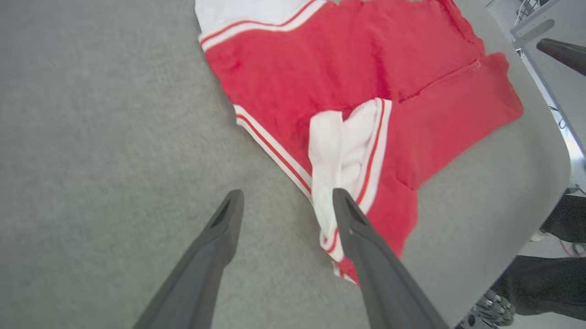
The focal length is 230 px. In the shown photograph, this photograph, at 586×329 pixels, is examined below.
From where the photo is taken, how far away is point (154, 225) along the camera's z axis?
16.9cm

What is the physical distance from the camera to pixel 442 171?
10.86 inches

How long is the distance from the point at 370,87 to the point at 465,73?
0.652ft

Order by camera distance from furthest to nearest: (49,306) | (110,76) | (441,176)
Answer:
(441,176), (110,76), (49,306)

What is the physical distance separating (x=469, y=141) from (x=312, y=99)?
24.2 cm

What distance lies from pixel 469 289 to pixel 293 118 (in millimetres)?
284

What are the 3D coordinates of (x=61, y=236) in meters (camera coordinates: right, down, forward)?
(-0.165, 0.056, 0.151)

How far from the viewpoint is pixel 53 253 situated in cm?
14.7

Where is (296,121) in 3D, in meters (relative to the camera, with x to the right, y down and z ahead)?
(0.003, -0.035, 0.221)

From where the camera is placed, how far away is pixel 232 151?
8.00 inches

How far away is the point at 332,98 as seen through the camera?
241mm

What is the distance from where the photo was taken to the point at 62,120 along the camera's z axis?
17.5 centimetres

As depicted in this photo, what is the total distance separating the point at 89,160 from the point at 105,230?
57 mm

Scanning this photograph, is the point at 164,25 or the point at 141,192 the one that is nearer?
the point at 141,192

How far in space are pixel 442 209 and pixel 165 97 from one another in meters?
0.320

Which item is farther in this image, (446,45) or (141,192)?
(446,45)

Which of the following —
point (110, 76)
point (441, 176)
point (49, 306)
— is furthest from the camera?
point (441, 176)

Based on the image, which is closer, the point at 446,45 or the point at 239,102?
the point at 239,102

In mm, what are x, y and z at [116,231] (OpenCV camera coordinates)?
(-130, 55, 161)

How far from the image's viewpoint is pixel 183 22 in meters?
0.239

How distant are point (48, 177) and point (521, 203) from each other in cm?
55.3

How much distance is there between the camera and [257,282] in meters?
0.178

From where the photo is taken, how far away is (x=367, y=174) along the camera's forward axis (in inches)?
8.13
